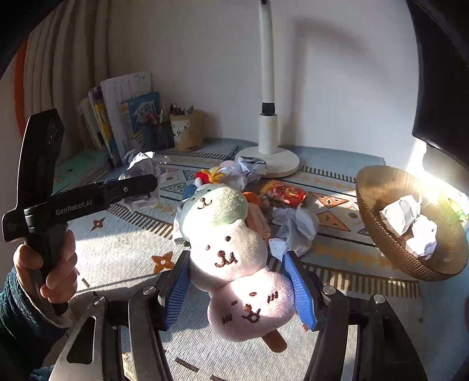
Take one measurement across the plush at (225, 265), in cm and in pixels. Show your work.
Physical span: about 5.2 cm
Edge pixels: (193, 283), (265, 244)
Span in pixels = sqrt((265 - 193)^2 + (283 - 244)^2) = 82 px
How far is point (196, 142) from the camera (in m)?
0.520
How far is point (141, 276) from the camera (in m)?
0.210
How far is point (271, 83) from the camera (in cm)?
33.4
